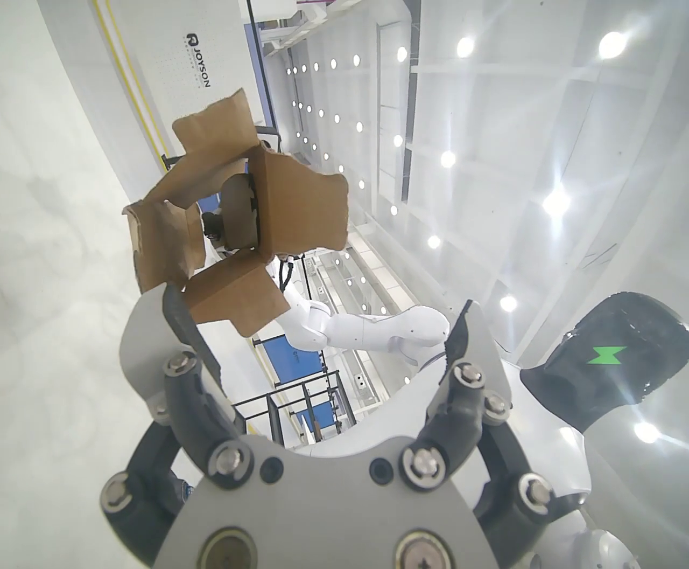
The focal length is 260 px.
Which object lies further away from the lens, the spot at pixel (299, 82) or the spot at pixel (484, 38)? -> Farther: the spot at pixel (299, 82)
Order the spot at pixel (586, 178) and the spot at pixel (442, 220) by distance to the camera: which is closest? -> That would be the spot at pixel (586, 178).
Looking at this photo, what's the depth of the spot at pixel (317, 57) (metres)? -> About 6.22 meters.
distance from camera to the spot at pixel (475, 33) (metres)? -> It's roughly 3.36 meters from the lens.
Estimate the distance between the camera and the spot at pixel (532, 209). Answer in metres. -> The camera is 3.62 meters from the spot at pixel (532, 209).
